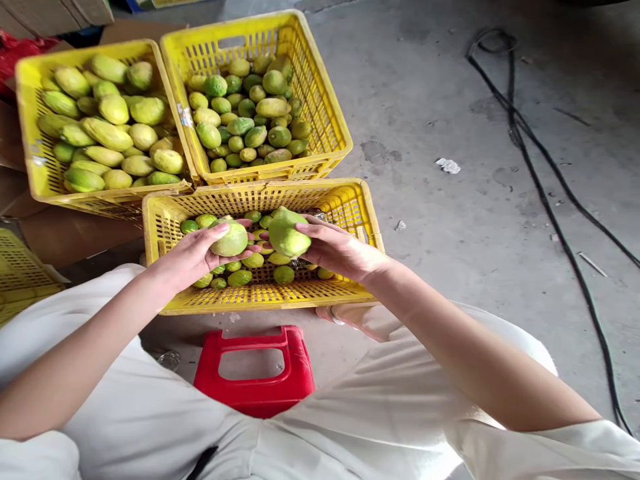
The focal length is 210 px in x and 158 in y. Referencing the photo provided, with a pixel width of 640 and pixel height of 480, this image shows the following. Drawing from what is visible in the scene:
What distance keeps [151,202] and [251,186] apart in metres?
0.234

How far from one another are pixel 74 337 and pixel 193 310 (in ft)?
0.784

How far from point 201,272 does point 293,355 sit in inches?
17.60

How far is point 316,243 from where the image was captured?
0.938ft

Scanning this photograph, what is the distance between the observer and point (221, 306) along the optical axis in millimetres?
393

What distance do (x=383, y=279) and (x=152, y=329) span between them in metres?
0.757

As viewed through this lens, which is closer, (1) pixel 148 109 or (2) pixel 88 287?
(2) pixel 88 287

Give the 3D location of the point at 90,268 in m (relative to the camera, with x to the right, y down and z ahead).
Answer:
(-0.786, 0.133, 0.517)

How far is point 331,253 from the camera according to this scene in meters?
0.279

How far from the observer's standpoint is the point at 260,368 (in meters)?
0.644

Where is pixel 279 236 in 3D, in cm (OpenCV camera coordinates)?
(-4.6, -0.5, 23.8)

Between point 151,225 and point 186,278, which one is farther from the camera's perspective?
point 151,225

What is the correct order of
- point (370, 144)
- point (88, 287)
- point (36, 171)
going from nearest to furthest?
point (88, 287) < point (36, 171) < point (370, 144)

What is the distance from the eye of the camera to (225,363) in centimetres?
60.9

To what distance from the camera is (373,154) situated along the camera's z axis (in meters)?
0.804

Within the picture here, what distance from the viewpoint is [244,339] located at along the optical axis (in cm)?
55.8

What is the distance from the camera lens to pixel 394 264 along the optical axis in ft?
0.843

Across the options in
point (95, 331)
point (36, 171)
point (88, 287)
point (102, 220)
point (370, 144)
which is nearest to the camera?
point (95, 331)

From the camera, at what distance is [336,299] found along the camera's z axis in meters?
0.458

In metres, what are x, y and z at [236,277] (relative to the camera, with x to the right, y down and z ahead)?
(-0.236, 0.148, 0.568)

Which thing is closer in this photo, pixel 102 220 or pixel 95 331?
pixel 95 331

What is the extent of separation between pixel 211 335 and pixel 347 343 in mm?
431

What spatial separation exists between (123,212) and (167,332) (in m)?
0.542
